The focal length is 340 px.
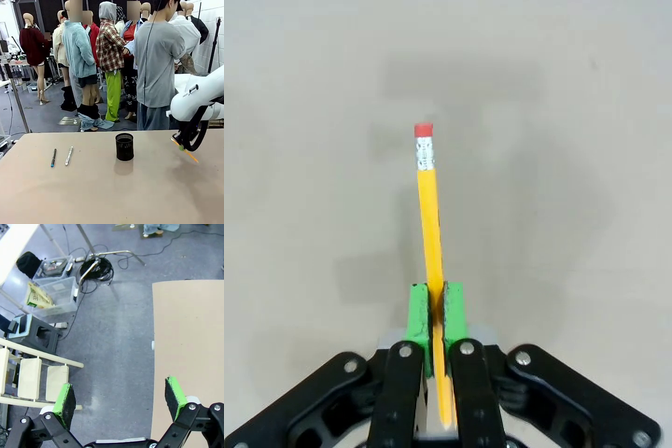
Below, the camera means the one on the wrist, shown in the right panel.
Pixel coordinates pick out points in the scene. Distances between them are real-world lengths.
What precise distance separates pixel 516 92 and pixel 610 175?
0.068m

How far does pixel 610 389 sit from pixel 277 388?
0.821ft

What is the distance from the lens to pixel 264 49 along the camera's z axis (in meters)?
0.140

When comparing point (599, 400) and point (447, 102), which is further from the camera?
point (447, 102)

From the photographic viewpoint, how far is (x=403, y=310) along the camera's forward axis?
189mm

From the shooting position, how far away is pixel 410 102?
0.154 m

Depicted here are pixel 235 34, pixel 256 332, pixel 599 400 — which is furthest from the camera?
pixel 256 332

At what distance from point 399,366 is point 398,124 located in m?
0.111

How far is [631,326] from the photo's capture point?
0.199m

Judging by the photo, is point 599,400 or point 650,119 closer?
point 599,400

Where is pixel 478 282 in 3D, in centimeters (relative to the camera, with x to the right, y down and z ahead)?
(1.7, 3.2, 18.5)

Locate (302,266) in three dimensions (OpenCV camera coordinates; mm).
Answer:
(-82, 24, 179)

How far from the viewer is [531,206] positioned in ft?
0.565

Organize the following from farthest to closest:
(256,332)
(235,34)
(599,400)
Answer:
(256,332) > (235,34) > (599,400)

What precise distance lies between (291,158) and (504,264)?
0.417ft

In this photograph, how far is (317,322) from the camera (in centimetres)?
19.0

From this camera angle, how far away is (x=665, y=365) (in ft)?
0.701

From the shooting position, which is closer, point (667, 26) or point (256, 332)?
point (667, 26)

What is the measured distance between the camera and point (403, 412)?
77 millimetres

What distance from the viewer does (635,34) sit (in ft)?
0.470

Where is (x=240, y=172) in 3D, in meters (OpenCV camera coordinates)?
(-0.114, -0.029, 0.160)

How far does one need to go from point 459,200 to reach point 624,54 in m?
0.120

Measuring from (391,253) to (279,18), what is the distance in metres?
0.140
